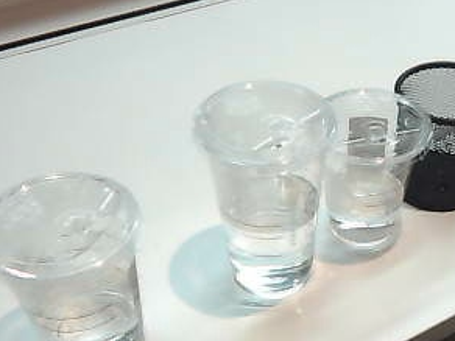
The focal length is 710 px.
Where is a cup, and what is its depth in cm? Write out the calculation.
Pixel: (58, 235)
Opposite edges: (23, 310), (136, 229)
Size in the image = √((136 − 23)² + (310 − 229)²) = 139 px
Real size ≈ 8.7 cm
Depth = focal length × real size ÷ size in the image = 710 × 8.7 ÷ 139 = 44.4 cm
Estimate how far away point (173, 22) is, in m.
0.857
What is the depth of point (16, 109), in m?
0.724
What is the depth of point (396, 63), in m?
0.809
